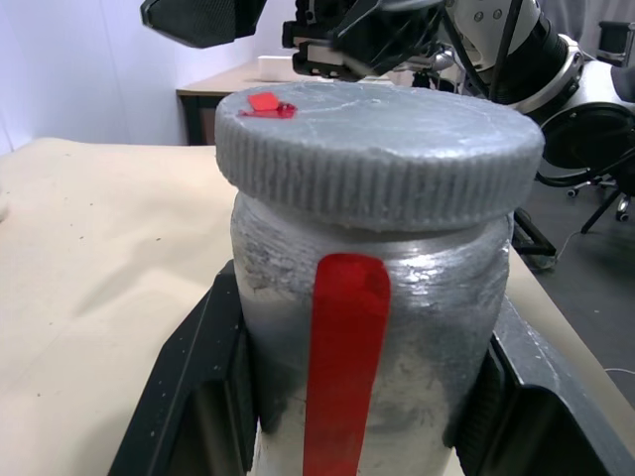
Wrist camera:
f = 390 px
**Question:** Need the closer of the spot at <498, 354> and the spot at <597, 86> to the camera. Use a full sentence.
**Answer:** Looking at the spot at <498, 354> and the spot at <597, 86>, the camera sits closer to the spot at <498, 354>.

**Question:** How far from the camera would you say the spot at <468, 369> is? Use a full sentence.
**Answer:** The spot at <468, 369> appears at a camera distance of 6.1 cm.

**Question:** Which is at a greater distance from the camera, the spot at <171, 286> or the spot at <30, 400>? Use a full sentence.
**Answer:** Seen from the camera, of the spot at <171, 286> and the spot at <30, 400> the further one is the spot at <171, 286>.

